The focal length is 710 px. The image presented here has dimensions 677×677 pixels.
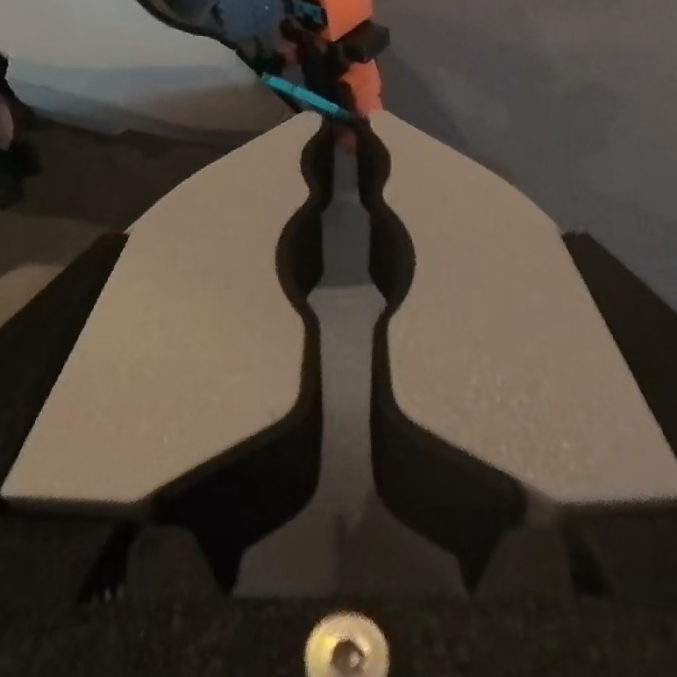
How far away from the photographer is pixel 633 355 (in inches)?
3.15

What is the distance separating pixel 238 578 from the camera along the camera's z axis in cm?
18.4

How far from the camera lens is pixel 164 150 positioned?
21.8 cm

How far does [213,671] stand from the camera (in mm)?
56

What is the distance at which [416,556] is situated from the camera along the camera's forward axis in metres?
0.18

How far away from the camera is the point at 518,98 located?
187mm
